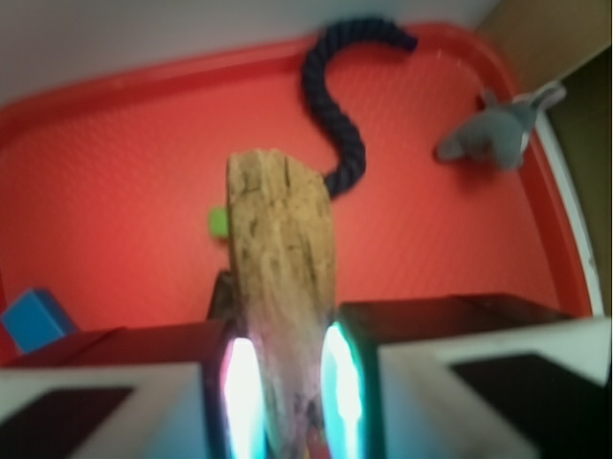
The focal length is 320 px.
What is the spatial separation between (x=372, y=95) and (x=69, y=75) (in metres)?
0.208

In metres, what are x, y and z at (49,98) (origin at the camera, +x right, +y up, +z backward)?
(-0.161, 0.090, -0.195)

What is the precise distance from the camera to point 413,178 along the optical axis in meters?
0.224

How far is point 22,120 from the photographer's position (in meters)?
0.196

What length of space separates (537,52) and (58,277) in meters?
0.357

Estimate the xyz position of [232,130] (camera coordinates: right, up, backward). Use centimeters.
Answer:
(-4.0, 7.1, -21.4)

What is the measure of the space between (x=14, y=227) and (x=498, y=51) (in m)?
0.368

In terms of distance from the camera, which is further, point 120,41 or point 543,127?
point 543,127

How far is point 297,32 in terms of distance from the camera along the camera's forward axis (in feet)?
0.688

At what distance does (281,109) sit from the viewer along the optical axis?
21.9cm

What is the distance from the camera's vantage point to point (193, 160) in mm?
209

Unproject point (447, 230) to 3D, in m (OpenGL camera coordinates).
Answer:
(0.112, 0.002, -0.222)

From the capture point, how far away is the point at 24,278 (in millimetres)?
188

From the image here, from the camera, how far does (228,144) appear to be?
212 millimetres

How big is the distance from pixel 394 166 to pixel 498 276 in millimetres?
111

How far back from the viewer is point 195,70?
207 mm

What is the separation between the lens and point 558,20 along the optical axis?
177mm

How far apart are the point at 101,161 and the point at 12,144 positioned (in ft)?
0.216

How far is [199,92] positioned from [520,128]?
8.23 inches
